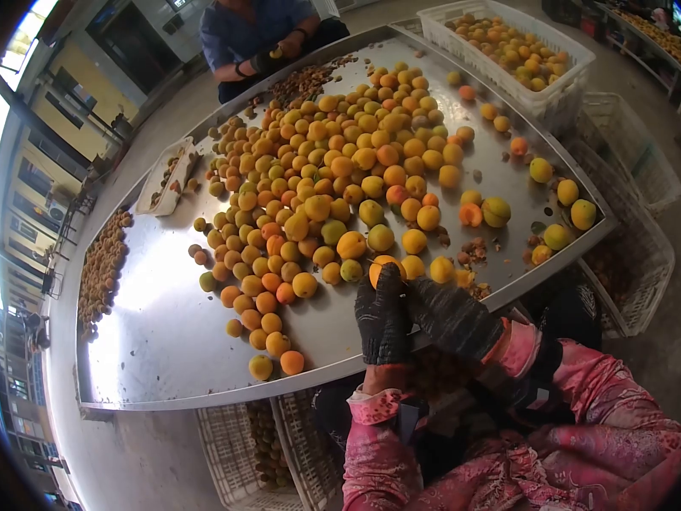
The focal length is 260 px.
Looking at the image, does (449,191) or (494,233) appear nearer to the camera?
(494,233)

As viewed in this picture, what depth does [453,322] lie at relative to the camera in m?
0.26

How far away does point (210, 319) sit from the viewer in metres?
0.56

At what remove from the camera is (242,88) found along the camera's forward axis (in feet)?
2.66

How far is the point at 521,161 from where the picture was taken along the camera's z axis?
42.9 cm

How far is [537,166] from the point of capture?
1.213ft

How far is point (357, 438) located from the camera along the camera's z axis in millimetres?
285

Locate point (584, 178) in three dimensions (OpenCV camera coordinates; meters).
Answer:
(0.452, -0.137, 0.309)

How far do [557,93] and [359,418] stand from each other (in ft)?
2.41

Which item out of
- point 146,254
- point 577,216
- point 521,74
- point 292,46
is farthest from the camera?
point 146,254

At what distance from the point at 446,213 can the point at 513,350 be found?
32.8cm

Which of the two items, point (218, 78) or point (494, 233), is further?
point (218, 78)

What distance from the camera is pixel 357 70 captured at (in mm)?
698

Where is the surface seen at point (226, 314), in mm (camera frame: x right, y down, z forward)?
(-261, 135, 548)

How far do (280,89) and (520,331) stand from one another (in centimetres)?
96.7

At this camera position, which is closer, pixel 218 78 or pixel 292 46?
pixel 292 46

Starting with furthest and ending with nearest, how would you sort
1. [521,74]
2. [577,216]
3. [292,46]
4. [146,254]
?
[146,254] → [292,46] → [521,74] → [577,216]

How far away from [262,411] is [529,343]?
881 mm

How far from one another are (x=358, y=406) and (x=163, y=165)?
109.8 cm

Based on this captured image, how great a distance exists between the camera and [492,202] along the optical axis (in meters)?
0.38

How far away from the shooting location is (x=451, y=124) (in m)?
0.51

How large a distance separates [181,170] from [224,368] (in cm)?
67.6

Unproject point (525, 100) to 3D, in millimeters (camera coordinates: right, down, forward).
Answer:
(395, -332, 383)
